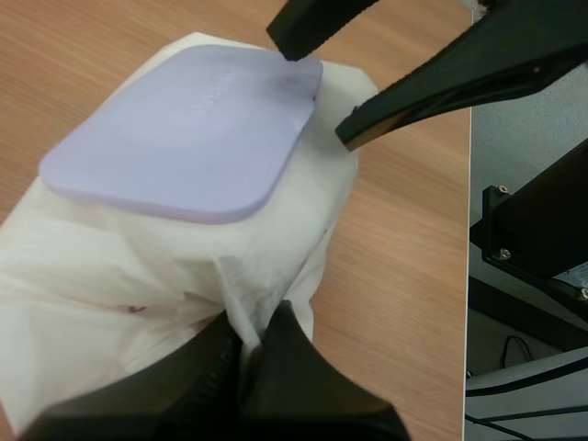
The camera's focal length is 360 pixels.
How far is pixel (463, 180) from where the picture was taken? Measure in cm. 29.7 centimeters
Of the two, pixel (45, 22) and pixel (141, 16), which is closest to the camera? pixel (45, 22)
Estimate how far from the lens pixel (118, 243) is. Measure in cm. 9.3 centimeters
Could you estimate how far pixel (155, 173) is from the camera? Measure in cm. 9.2 centimeters
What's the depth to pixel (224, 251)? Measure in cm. 8.5 centimeters
